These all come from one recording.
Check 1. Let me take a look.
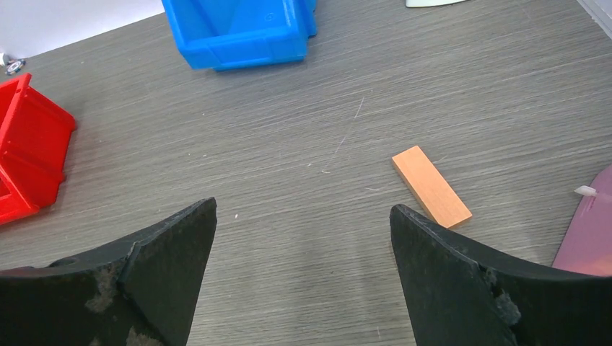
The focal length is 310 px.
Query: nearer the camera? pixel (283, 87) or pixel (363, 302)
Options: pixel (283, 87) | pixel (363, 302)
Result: pixel (363, 302)
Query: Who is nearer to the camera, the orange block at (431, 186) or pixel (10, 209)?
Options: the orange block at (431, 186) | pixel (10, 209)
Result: the orange block at (431, 186)
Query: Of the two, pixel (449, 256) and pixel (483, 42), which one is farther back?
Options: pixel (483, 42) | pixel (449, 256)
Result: pixel (483, 42)
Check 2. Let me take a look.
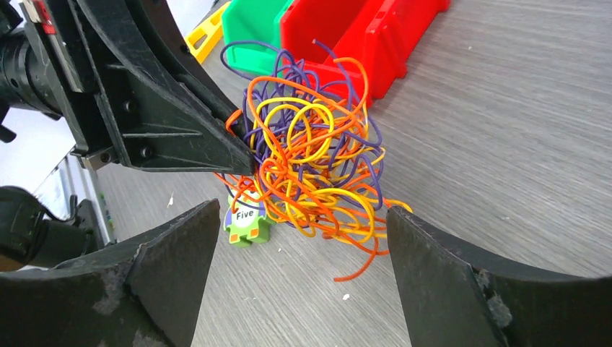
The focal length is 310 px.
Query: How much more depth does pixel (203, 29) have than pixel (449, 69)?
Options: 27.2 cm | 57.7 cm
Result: 27.2 cm
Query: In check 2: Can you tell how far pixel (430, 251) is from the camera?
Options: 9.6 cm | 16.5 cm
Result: 9.6 cm
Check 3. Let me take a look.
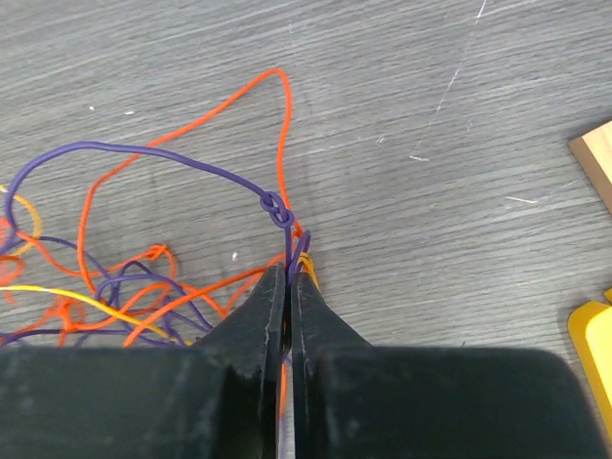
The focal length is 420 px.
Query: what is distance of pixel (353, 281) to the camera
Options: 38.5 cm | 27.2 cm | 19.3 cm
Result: 19.3 cm
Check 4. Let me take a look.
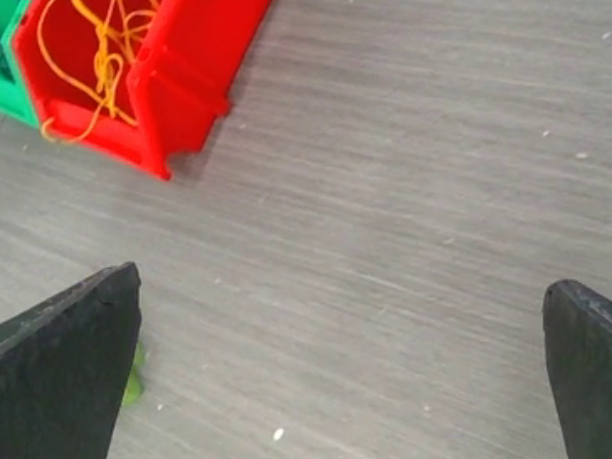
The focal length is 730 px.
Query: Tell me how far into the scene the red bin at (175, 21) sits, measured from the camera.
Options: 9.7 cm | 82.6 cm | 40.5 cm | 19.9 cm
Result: 40.5 cm
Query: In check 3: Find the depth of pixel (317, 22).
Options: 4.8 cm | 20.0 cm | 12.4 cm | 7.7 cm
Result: 20.0 cm
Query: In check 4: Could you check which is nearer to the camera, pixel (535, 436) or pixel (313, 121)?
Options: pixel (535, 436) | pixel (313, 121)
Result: pixel (535, 436)
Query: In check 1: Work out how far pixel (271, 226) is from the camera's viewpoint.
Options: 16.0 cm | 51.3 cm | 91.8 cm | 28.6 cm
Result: 28.6 cm
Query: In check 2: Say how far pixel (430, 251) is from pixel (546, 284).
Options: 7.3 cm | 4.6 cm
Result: 4.6 cm
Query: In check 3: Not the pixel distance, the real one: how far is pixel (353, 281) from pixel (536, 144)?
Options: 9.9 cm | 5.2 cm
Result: 9.9 cm
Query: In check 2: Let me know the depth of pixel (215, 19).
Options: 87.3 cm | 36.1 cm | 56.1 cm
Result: 56.1 cm
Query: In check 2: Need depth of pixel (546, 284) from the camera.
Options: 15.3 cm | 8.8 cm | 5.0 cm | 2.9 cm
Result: 5.0 cm
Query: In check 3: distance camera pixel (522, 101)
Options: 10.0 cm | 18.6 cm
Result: 18.6 cm
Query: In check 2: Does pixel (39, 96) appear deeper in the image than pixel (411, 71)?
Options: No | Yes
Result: No
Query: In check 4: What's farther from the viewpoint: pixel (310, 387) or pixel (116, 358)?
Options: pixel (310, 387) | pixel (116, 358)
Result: pixel (310, 387)
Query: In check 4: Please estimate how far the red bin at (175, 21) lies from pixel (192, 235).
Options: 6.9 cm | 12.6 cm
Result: 12.6 cm
